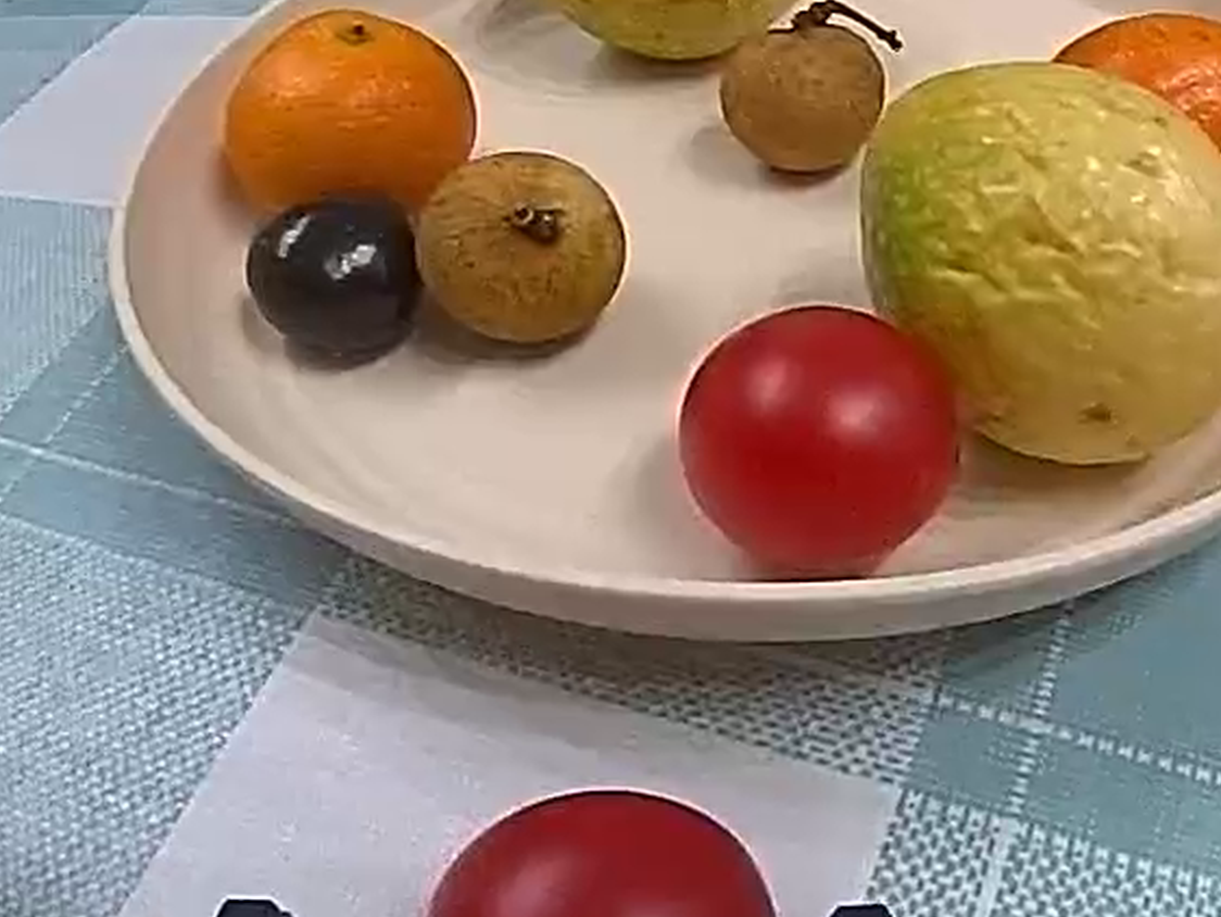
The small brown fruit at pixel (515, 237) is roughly 0.030 metres across.
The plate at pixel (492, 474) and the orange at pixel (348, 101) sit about 0.069 metres from each other.
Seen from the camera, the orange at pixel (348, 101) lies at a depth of 0.202 metres.
